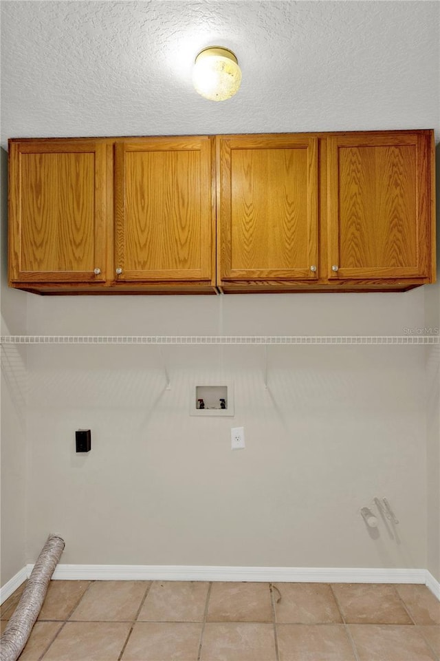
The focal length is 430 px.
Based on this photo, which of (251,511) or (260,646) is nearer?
(260,646)

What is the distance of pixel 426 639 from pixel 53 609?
5.93 ft

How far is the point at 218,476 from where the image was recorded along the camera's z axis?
2.51 meters

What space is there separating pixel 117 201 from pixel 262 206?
74 centimetres

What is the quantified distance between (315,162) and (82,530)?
2425mm

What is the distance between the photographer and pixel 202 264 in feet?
7.07

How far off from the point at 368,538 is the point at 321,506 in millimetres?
314

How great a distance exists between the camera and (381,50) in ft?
5.24

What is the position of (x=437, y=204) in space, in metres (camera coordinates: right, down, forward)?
(1.17, -0.68, 2.30)

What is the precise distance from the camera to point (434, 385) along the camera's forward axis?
2.37m

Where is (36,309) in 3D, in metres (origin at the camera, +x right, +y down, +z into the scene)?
(-1.10, -0.13, 2.57)

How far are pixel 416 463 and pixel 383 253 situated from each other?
1.24 m

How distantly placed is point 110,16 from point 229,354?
168 cm

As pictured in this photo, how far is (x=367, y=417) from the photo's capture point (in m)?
2.49

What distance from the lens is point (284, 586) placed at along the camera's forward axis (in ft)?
7.83

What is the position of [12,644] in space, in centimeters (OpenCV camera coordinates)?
(-88, 134, 182)

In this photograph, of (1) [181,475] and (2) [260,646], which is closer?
(2) [260,646]

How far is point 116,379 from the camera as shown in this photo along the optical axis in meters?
2.55

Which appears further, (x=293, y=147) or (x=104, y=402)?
(x=104, y=402)

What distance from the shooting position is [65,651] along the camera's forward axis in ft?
6.15

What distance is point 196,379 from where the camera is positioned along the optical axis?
8.30 feet
